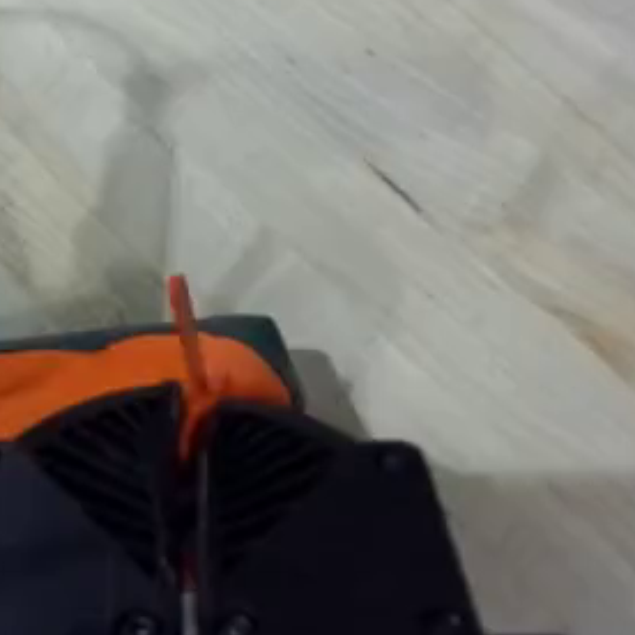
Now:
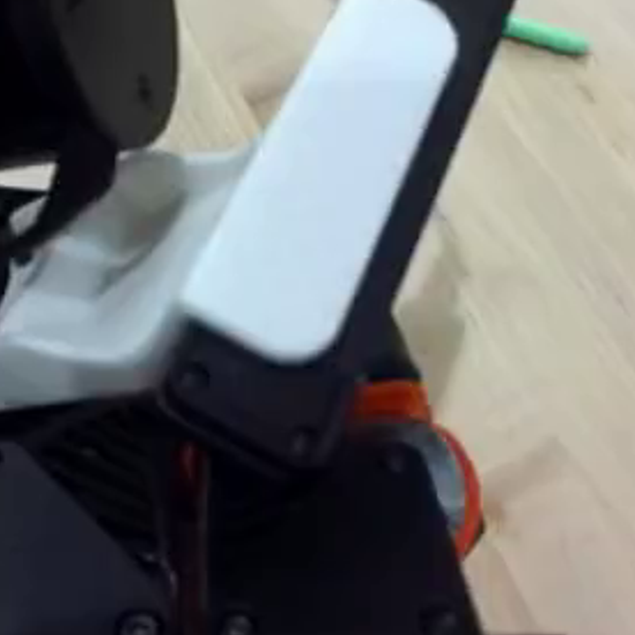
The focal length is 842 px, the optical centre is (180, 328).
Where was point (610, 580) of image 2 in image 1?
[351, 345]
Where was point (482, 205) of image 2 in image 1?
[133, 17]
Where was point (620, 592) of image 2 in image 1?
[363, 353]
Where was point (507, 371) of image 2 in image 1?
[200, 175]
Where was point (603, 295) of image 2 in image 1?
[272, 61]
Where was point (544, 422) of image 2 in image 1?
[247, 212]
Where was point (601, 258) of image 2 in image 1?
[260, 24]
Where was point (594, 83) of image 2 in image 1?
out of view
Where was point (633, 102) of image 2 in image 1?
out of view
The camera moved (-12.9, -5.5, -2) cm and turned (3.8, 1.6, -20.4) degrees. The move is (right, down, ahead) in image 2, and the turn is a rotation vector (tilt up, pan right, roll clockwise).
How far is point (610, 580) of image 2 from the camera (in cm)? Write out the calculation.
Match in image 1: (351, 345)
Lens distortion: small
Corrected for the turn = (351, 345) rotated by (-3.8, -1.6, 20.4) degrees = (302, 454)
Parallax in x = 302 - 610 = -308 px
Pixels from centre = 302 - 180 = 122 px
Depth = (focal length * move right - pixels from centre * move ahead) / parallax = (842 * (-12.9) - 122 * (-2)) / (-308) = (-10861.8 - (-244)) / (-308) = -10617.8 / (-308) = 34.5 cm
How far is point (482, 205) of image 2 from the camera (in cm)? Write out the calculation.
Match in image 1: (133, 17)
Lens distortion: small
Corrected for the turn = (133, 17) rotated by (-3.8, -1.6, 20.4) degrees = (210, 77)
Parallax in x = 210 - 482 = -272 px
Pixels from centre = 210 - 180 = 30 px
Depth = (focal length * move right - pixels from centre * move ahead) / parallax = (842 * (-12.9) - 30 * (-2)) / (-272) = (-10861.8 - (-60)) / (-272) = -10801.8 / (-272) = 39.7 cm
